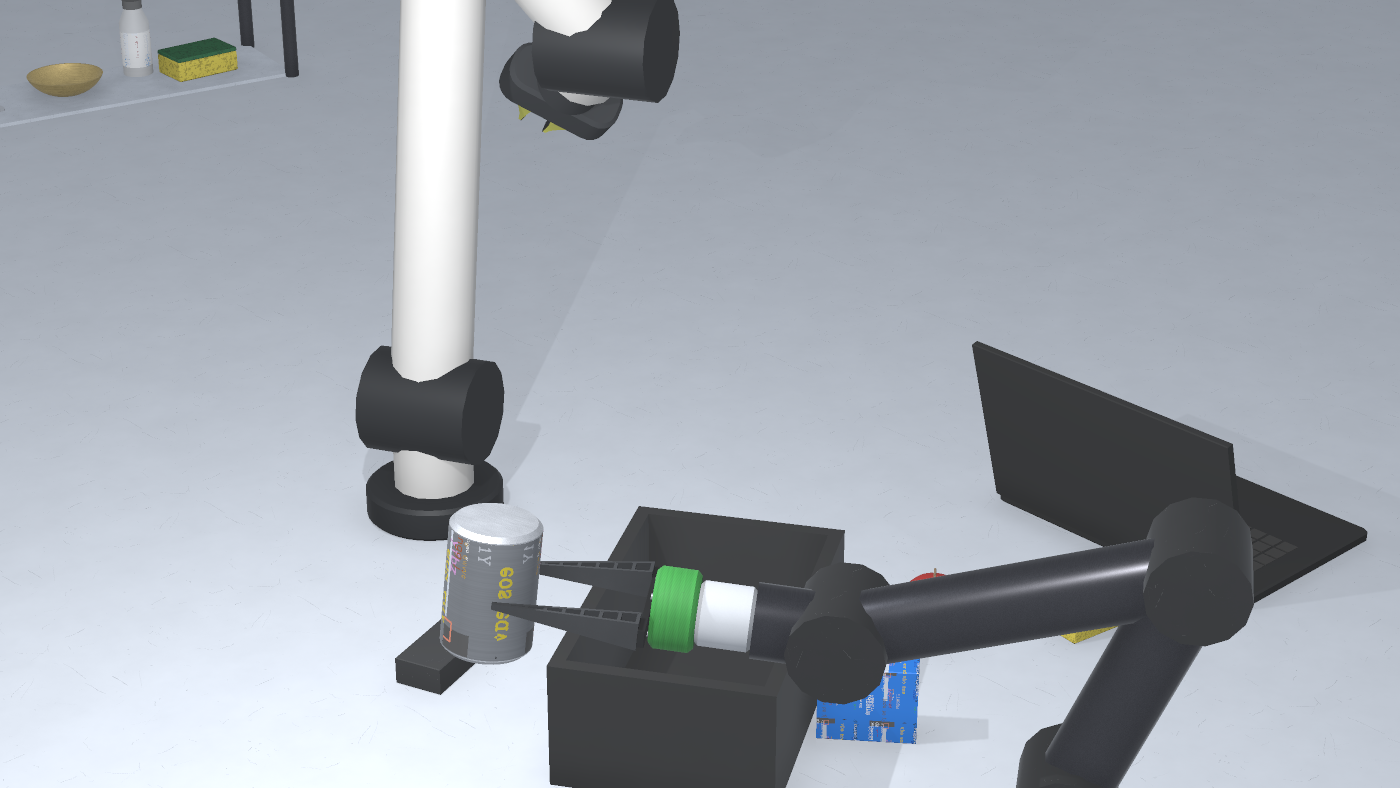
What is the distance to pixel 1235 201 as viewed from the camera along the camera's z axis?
3.45 meters

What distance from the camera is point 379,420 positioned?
2.53 meters

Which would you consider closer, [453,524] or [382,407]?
[453,524]

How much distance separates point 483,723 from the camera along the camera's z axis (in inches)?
88.46

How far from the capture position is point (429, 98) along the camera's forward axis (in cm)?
243.9

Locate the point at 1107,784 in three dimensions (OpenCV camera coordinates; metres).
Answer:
(0.313, 0.300, 1.908)

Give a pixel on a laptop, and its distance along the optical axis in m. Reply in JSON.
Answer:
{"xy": [1133, 470], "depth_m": 2.440}

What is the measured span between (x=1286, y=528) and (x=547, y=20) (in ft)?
3.01

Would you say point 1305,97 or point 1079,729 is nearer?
point 1079,729

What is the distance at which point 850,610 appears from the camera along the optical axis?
6.258 ft

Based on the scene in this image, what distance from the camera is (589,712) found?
211.7 cm

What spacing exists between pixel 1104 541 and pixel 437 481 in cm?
68.7

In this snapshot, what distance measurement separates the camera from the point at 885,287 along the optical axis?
124.78 inches

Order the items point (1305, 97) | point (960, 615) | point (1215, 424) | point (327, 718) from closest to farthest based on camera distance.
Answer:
point (960, 615) → point (327, 718) → point (1215, 424) → point (1305, 97)

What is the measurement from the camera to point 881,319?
3.08 metres

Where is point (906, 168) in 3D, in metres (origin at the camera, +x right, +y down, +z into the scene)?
(0.297, -0.324, 3.569)

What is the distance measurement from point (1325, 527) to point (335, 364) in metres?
1.16

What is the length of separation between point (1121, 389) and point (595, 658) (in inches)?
36.48
